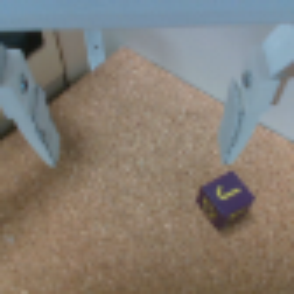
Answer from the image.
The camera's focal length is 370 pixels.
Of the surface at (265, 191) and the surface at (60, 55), the surface at (265, 191) is lower.
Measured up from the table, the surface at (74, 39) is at 42 mm.
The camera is 330 mm above the table.
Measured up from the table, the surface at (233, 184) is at 34 mm.
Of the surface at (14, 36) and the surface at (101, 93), the surface at (14, 36) is higher.
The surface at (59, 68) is 20 mm above the table.
